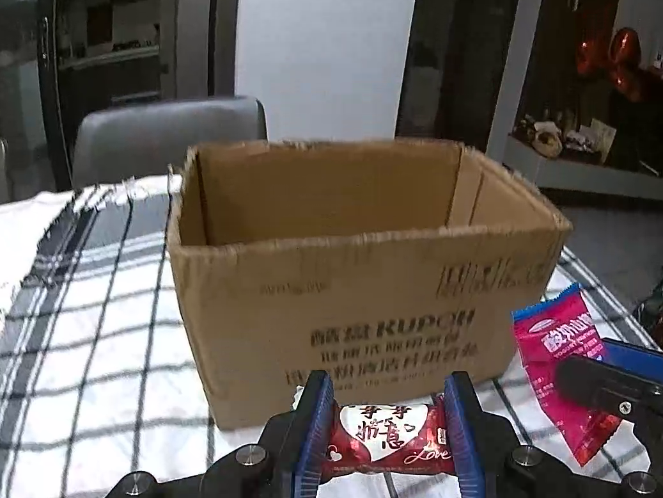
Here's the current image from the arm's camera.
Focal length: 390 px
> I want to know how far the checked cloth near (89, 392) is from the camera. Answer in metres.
Its depth is about 0.244 metres.
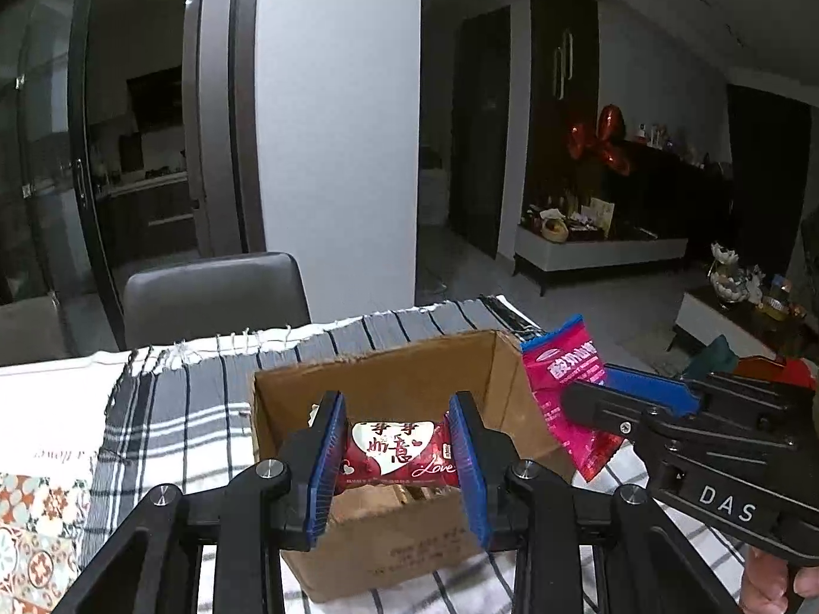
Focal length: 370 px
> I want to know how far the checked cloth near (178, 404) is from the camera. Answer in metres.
Its depth is about 0.436 metres.
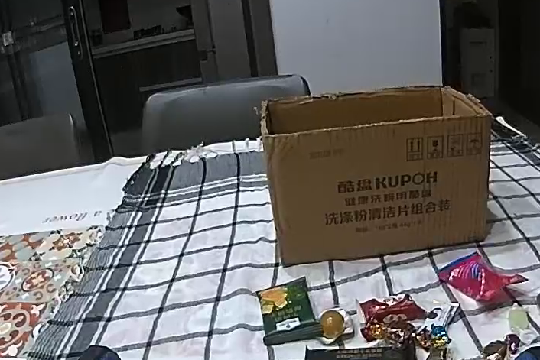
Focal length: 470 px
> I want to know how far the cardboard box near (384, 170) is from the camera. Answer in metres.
Its depth is about 0.464 metres.
